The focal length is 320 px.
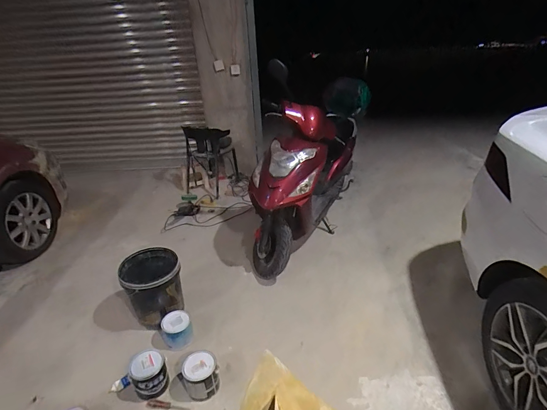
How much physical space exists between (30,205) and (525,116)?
286.5cm

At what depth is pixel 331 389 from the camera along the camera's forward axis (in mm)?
1462

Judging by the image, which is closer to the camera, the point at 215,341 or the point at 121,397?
the point at 121,397

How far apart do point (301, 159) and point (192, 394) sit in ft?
4.399

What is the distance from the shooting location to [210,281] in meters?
2.064

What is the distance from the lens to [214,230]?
260.9 cm

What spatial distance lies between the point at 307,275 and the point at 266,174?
28.56 inches

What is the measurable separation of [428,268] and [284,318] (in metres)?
0.961

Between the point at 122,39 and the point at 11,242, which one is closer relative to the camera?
the point at 11,242

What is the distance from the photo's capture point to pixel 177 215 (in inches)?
103.34

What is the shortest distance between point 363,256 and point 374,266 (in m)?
0.112

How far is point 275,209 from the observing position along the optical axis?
191.0 cm

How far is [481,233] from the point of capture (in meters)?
1.580

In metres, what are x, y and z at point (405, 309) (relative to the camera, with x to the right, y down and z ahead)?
(0.741, 0.588, 1.817)

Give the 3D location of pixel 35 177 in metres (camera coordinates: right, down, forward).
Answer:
(-1.513, -0.173, 2.058)

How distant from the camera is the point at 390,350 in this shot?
5.311 ft

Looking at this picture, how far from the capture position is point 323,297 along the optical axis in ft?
6.387

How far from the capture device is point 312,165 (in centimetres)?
195.7

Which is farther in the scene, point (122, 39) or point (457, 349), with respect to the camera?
point (122, 39)

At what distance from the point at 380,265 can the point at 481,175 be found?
0.821 m

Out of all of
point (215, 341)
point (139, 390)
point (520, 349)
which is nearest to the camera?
point (520, 349)

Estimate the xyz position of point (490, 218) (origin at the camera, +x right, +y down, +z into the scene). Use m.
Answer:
(1.036, 0.062, 1.545)

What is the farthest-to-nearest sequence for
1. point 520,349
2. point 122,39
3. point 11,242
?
1. point 122,39
2. point 11,242
3. point 520,349
